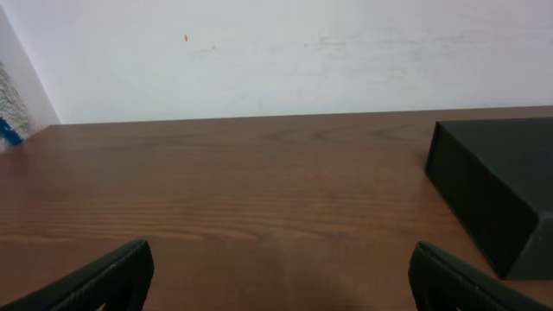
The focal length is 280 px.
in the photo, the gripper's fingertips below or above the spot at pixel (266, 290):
above
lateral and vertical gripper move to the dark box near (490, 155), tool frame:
22.3 centimetres to the right / 5.6 centimetres down
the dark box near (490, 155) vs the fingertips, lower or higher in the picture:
higher
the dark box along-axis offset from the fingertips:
19.3 centimetres
